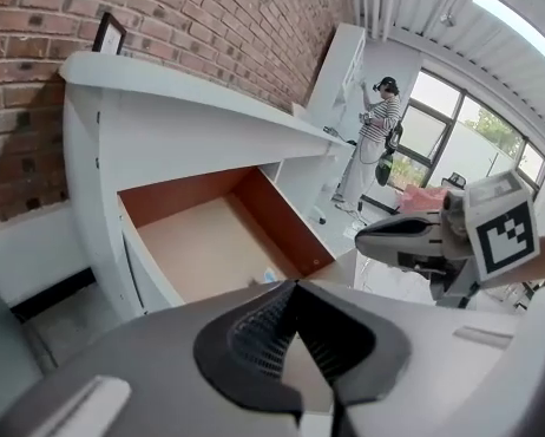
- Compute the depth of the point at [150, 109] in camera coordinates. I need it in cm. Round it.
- 10cm.
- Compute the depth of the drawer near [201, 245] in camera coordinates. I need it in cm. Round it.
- 31cm.
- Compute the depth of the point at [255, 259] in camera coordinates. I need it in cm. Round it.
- 37cm.
